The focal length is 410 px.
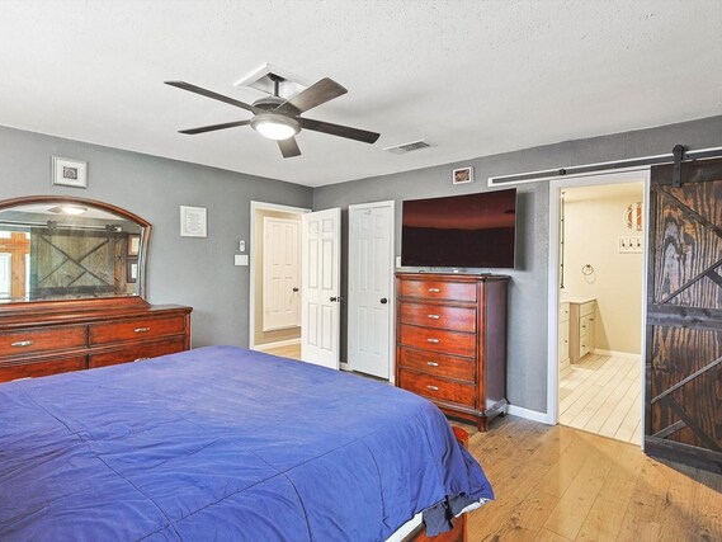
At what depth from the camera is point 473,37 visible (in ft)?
6.04

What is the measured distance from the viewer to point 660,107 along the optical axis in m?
2.55

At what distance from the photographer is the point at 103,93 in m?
2.58

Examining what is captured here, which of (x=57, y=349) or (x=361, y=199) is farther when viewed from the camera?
(x=361, y=199)

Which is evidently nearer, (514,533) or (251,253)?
(514,533)

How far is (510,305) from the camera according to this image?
3695 mm

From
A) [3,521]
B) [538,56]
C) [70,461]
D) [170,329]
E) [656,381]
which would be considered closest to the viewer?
[3,521]

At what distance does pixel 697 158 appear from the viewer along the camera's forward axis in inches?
108

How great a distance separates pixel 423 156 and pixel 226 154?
1889mm

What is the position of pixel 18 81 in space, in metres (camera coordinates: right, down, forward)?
(-2.00, -1.10, 2.45)

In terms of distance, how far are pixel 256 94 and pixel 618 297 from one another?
559 cm

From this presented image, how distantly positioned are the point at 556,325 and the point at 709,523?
1.60 m

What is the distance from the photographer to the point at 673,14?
1619 mm

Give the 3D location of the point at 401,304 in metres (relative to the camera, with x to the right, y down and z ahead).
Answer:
(0.39, 0.31, 3.84)

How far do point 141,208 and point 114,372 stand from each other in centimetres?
221

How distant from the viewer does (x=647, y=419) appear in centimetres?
287

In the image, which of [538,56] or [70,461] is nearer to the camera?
[70,461]

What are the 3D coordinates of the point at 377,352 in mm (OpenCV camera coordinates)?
(200, 948, 4726)

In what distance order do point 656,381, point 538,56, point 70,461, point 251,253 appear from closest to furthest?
1. point 70,461
2. point 538,56
3. point 656,381
4. point 251,253

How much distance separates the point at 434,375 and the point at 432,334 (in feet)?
1.19

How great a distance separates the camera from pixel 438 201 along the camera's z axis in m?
4.05

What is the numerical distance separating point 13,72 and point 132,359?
2180 millimetres

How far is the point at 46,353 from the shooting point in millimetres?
3075
